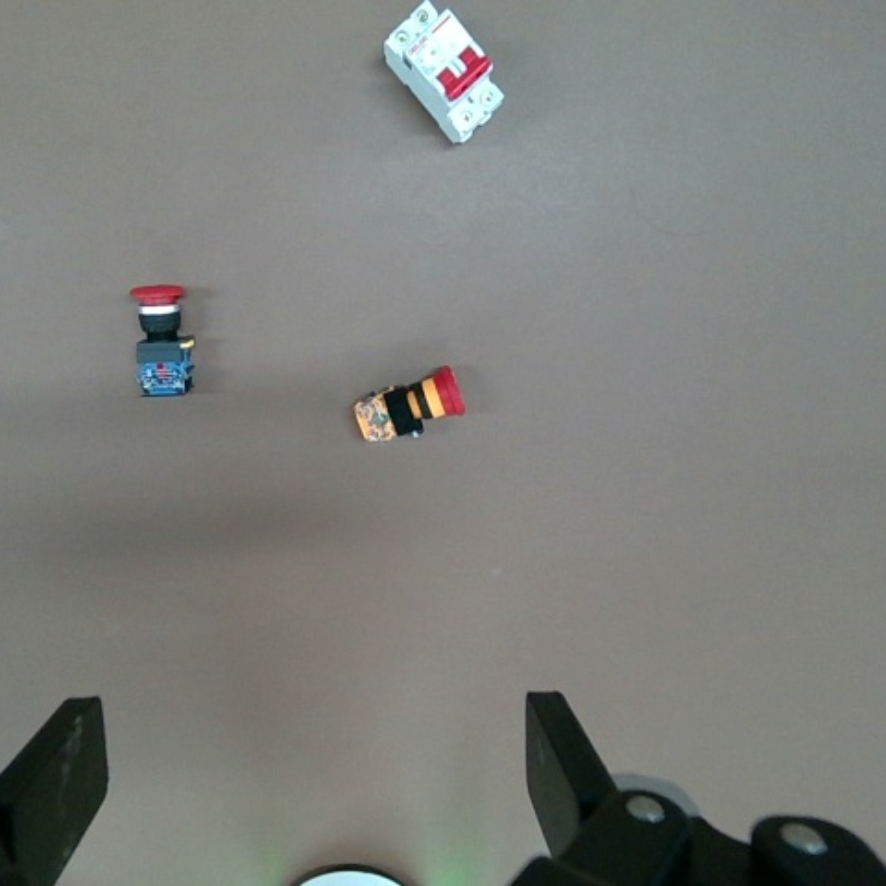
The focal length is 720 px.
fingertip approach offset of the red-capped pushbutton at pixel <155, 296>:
0.354 m
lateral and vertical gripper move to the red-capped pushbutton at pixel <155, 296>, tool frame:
0.130 m left; 0.125 m up
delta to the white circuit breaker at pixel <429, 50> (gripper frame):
0.054 m right; 0.266 m up; 0.297 m forward
